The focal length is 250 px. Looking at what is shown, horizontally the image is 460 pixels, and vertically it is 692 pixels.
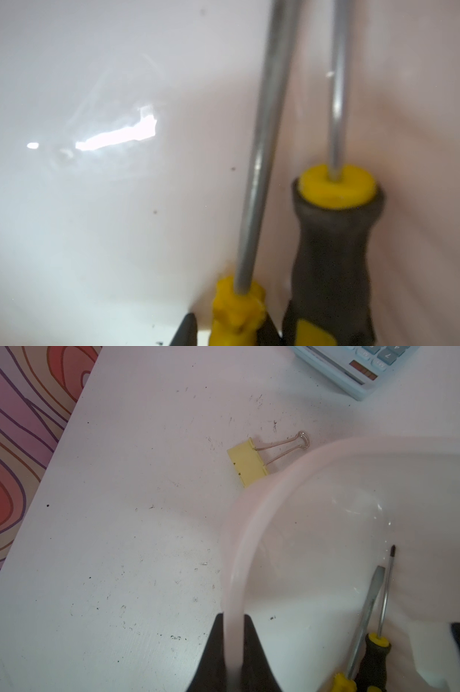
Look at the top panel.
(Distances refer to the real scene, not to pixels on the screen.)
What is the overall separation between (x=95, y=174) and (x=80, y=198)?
0.010m

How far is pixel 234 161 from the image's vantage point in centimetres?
6.7

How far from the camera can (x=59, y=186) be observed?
73mm

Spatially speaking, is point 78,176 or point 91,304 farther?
point 91,304

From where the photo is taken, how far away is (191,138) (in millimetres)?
64

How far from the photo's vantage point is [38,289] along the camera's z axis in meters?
0.091

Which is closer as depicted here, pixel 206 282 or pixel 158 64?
pixel 158 64

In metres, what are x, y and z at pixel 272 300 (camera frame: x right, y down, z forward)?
(0.016, 0.043, 0.088)

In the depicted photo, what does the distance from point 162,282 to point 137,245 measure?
0.017 metres

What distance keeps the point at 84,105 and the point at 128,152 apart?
14mm

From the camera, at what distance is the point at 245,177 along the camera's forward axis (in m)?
0.070

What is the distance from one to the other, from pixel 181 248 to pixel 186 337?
26 mm

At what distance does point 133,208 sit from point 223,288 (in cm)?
3.8

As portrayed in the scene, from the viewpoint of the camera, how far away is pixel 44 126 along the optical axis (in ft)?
0.214

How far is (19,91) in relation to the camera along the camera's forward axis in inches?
2.43

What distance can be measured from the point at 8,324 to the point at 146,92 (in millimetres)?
108

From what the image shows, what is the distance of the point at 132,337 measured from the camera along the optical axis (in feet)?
0.331

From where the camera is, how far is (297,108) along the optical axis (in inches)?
2.36

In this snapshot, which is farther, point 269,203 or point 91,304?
point 91,304

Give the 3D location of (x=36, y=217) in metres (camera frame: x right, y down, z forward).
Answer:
(-0.060, 0.013, 0.077)

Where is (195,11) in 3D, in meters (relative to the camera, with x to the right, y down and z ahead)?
(-0.007, -0.031, 0.053)
